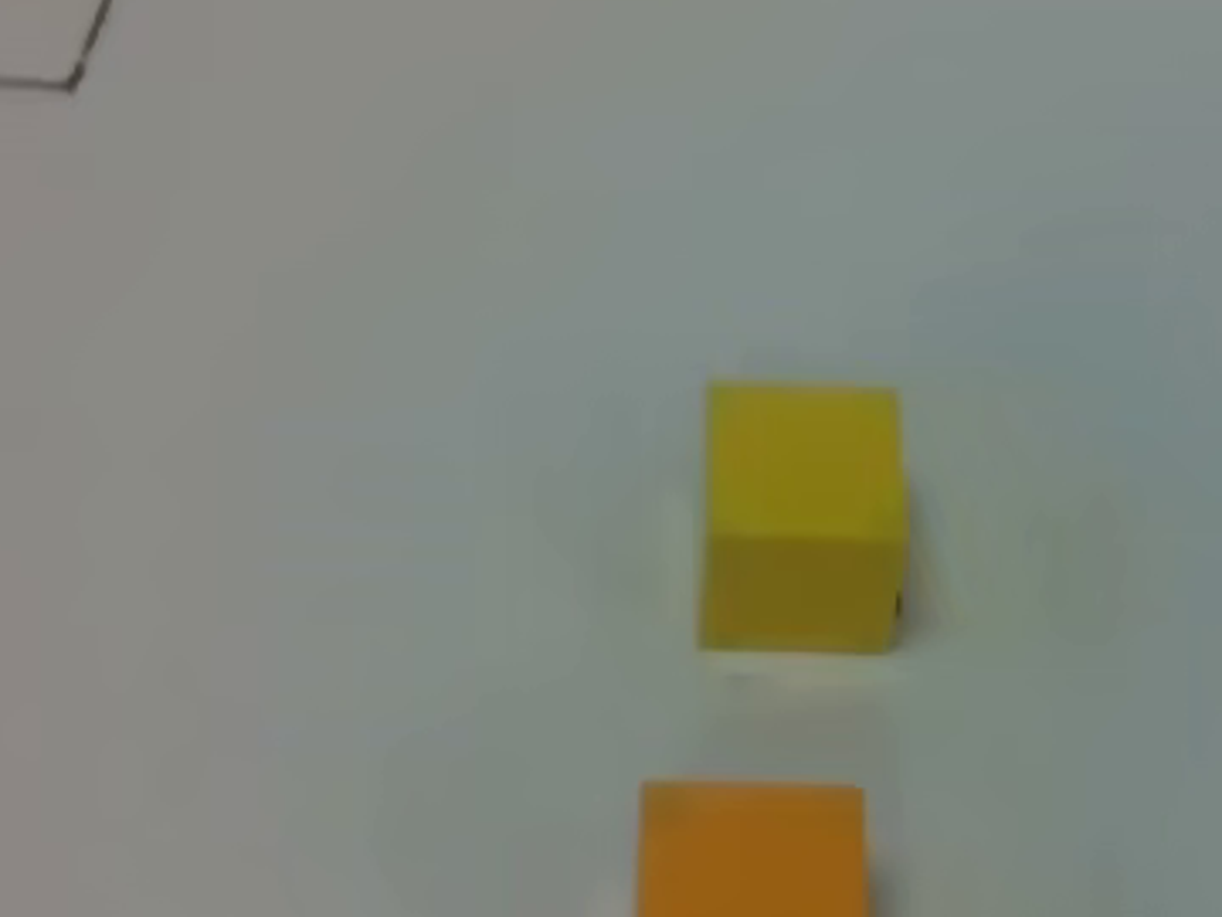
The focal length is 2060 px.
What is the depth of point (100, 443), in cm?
43.7
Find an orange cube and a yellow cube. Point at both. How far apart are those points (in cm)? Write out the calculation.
Orange cube: at (748, 901), depth ≈ 35.5 cm
Yellow cube: at (806, 511), depth ≈ 40.6 cm
Difference in the image plane ≈ 6.9 cm
Depth difference = 40.6 - 35.5 = 5.1 cm
Total distance = √(difference in the image plane² + depth difference²) = √(6.9² + 5.1²) = 8.6 cm
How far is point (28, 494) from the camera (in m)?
0.43
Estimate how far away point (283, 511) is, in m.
0.43
